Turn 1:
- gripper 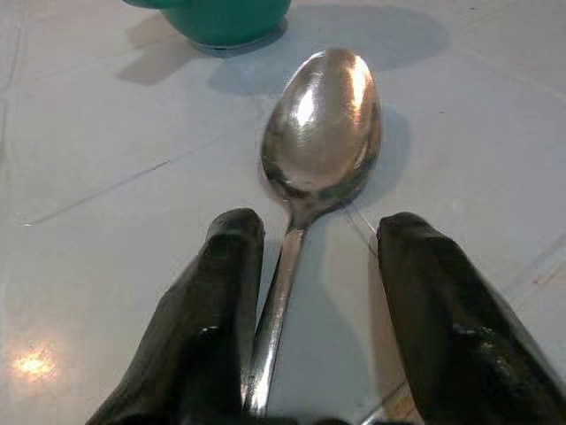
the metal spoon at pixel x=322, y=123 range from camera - 0.123m
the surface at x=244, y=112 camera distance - 0.155m
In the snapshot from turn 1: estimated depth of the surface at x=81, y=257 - 0.112m
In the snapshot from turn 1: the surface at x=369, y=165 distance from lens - 0.119m
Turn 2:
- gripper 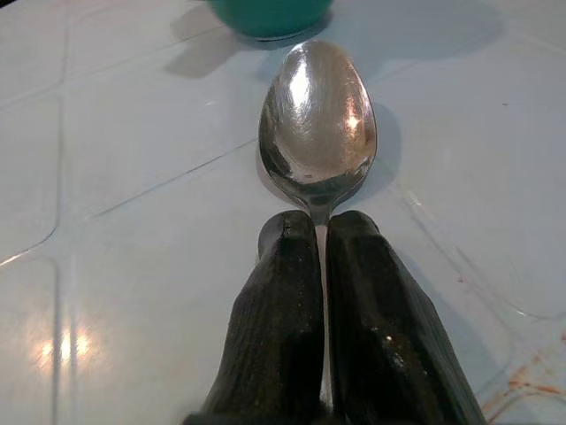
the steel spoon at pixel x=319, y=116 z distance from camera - 0.123m
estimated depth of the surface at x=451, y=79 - 0.154m
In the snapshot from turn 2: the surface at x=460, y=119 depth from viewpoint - 0.136m
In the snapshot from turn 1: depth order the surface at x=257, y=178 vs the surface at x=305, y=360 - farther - The surface at x=257, y=178
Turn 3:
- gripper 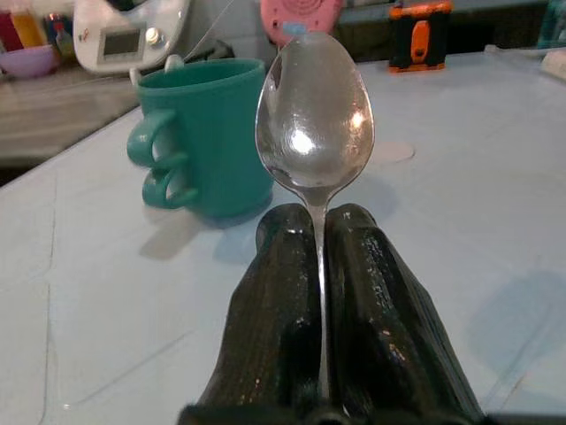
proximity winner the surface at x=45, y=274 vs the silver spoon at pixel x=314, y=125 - The silver spoon at pixel x=314, y=125
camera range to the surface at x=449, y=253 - 0.197m
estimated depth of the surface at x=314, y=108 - 0.119m
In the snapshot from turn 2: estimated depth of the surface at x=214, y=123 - 0.152m
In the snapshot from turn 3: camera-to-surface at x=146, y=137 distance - 0.181m
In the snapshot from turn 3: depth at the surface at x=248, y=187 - 0.234m
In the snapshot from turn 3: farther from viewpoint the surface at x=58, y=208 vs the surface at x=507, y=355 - The surface at x=58, y=208
